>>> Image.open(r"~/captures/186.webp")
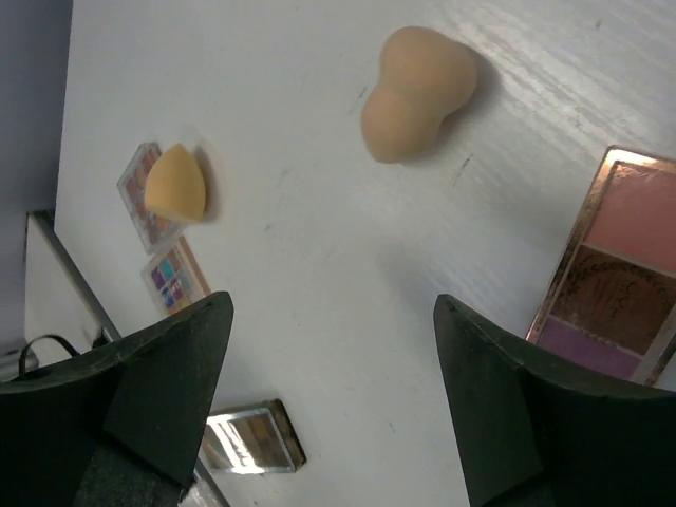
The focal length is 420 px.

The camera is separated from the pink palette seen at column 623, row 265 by 5.8 inches.
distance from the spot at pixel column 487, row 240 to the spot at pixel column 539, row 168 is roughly 1.4 inches
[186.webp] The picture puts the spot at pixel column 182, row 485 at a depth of 4.3 inches.
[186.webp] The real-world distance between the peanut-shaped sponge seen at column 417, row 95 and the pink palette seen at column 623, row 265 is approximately 3.8 inches.
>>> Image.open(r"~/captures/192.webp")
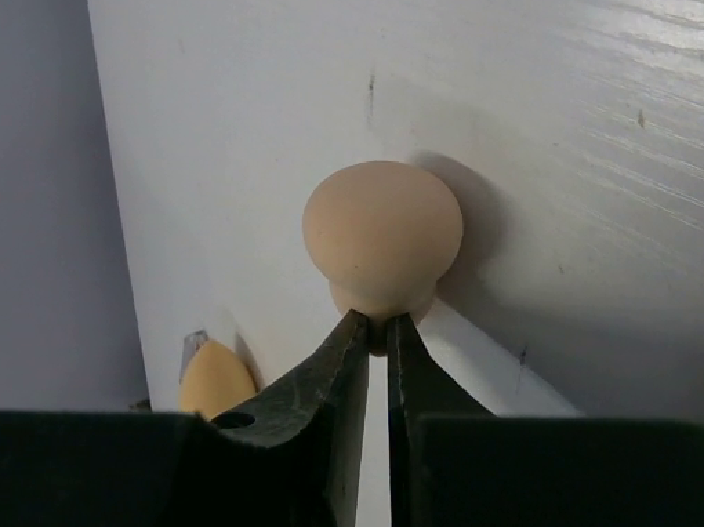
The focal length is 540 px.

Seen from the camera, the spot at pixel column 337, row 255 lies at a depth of 4.7 inches.
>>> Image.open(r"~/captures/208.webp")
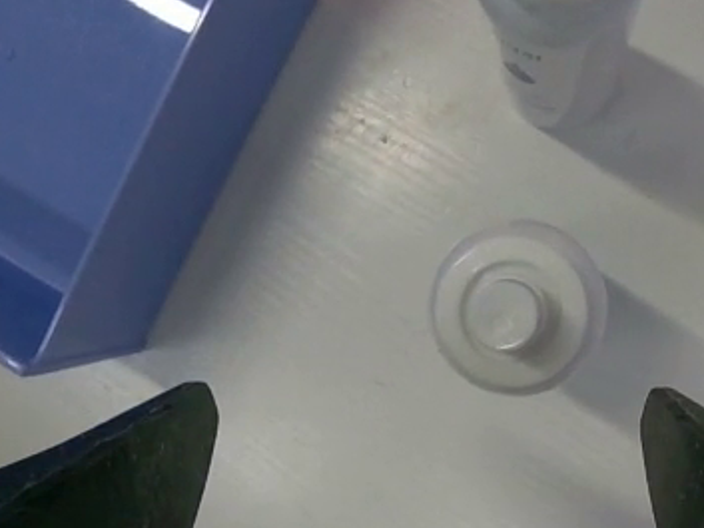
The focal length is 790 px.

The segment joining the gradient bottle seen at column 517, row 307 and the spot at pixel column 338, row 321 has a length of 6.4 inches.
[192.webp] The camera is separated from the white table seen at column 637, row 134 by 3.7 inches.
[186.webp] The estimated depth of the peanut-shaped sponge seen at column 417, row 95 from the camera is 6.1 inches.
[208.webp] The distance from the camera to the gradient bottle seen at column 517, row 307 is 6.5 inches.
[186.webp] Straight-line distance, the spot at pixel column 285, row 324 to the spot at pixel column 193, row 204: 4.1 inches.
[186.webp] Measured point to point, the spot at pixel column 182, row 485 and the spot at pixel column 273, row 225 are 6.9 inches apart.
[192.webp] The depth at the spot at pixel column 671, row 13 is 3.4 inches.
